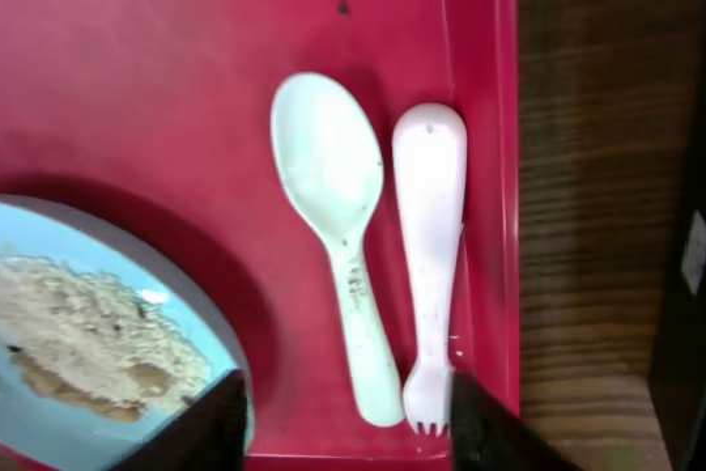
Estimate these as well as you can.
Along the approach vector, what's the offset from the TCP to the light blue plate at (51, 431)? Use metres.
0.105 m.

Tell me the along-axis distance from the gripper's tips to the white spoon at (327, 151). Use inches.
2.3 in.

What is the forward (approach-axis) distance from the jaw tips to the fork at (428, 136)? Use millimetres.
52 mm.

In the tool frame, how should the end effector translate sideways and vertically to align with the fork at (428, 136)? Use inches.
0.9 in to the right, 1.8 in up.

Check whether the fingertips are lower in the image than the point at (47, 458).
No.

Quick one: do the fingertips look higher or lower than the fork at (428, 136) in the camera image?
Lower.

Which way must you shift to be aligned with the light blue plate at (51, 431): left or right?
Left.

